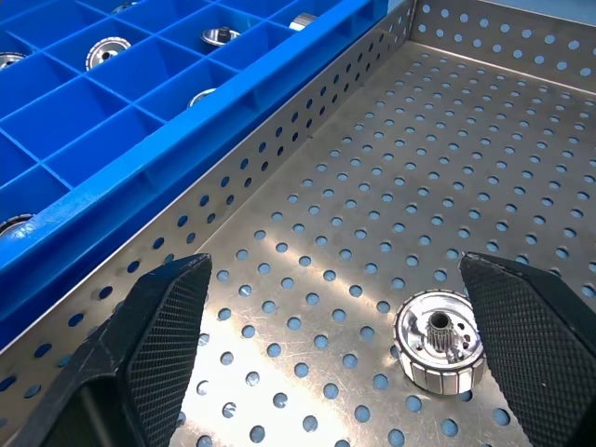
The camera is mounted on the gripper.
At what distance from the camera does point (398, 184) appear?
about 238 mm
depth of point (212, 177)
about 193 mm
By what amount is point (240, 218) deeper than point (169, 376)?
about 157 mm
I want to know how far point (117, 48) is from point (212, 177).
about 159 mm
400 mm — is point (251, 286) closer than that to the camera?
yes
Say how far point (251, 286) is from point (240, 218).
about 47 mm
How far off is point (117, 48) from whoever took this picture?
about 272 mm
